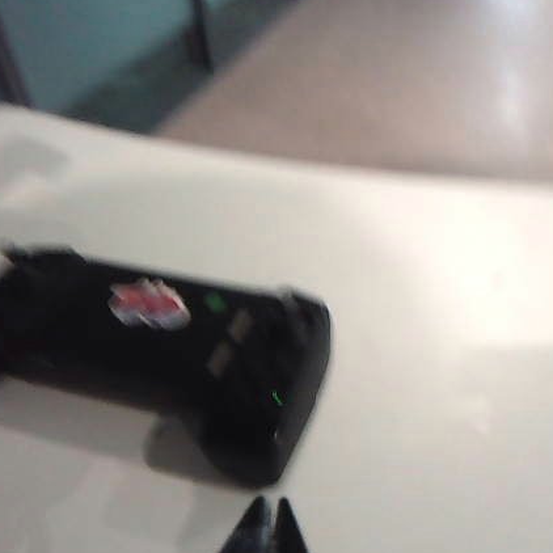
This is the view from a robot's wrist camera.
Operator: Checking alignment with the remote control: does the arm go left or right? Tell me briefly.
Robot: That's left.
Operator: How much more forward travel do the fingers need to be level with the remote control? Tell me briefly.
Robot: I'd say 19.5 cm.
